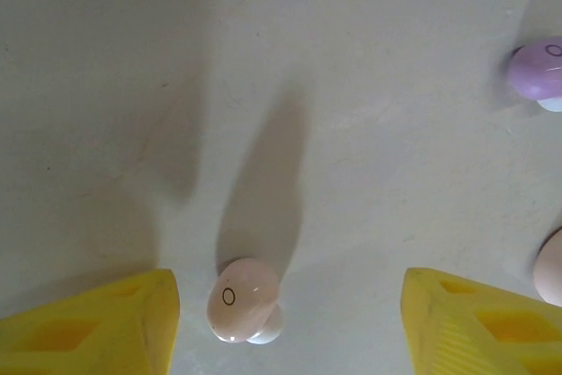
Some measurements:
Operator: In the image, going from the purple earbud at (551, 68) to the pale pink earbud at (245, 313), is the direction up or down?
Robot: Down.
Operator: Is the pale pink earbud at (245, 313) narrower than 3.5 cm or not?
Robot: Yes.
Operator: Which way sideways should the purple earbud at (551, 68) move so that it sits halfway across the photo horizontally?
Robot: Left.
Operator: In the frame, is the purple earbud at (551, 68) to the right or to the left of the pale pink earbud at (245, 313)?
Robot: Right.
